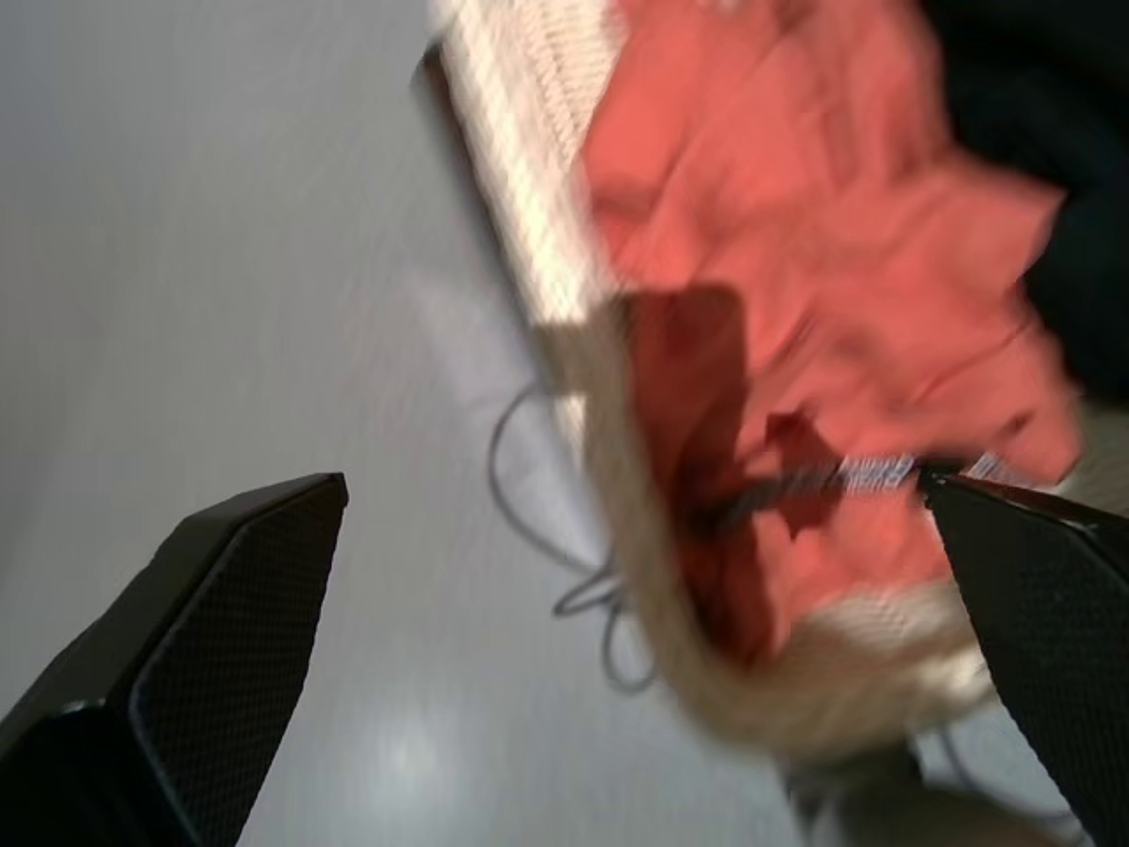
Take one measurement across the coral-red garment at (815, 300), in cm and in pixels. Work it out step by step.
Actual size ≈ 13.6 cm
Opposite edges: (632, 341), (1037, 251)
Size in pixels = √((1037 − 632)² + (341 − 251)²) = 415 px
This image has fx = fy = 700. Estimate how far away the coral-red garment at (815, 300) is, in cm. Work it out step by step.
Depth = focal length × actual size ÷ size in pixels = 700 × 13.6 ÷ 415 = 22.9 cm
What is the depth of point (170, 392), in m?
0.673
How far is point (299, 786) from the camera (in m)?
0.654
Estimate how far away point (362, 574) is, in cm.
64.6
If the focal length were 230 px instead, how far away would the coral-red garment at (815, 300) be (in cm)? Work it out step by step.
Depth = focal length × actual size ÷ size in pixels = 230 × 13.6 ÷ 415 = 7.5 cm
